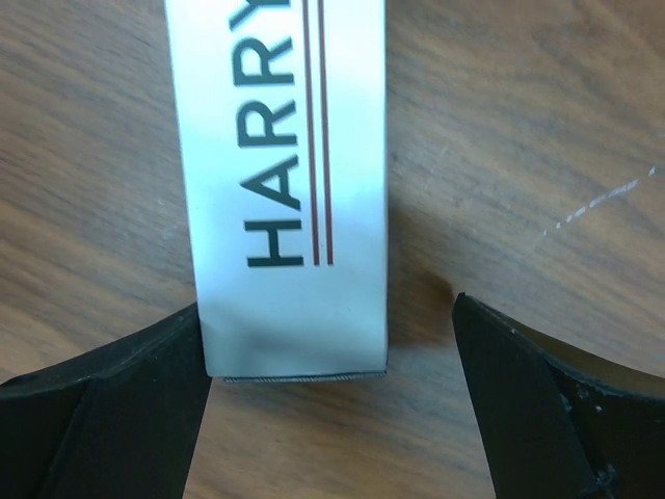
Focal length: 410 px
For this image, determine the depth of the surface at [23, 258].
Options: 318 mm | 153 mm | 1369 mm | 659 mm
153 mm
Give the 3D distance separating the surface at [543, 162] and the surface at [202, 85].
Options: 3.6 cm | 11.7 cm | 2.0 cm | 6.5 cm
11.7 cm
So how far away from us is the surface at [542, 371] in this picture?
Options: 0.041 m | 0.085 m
0.085 m
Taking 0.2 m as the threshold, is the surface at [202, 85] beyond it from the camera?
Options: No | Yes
No
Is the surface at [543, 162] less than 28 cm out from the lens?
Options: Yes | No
Yes
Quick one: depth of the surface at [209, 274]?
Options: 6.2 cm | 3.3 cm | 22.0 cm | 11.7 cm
11.7 cm
